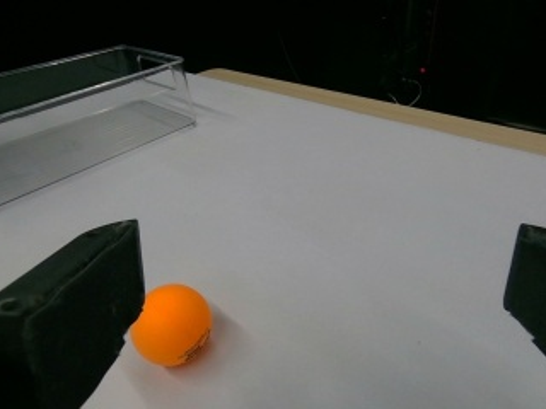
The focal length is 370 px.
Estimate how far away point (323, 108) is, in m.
0.466
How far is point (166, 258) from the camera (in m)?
0.263
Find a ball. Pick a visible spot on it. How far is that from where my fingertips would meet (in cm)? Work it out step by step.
Where the fingertips would meet: pixel (315, 226), depth ≈ 11.2 cm
Ball: pixel (171, 326), depth ≈ 17.4 cm
Forward = object depth - fingertip depth = 17.4 - 11.2 = 6.2 cm
Right of the fingertips ≈ -6.3 cm
Down from the fingertips ≈ 5.1 cm
Straight-line distance = sqrt(forward^2 + right^2 + down^2) = sqrt(6.2^2 + (-6.3)^2 + 5.1^2) = 10.2 cm
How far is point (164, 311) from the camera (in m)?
0.177
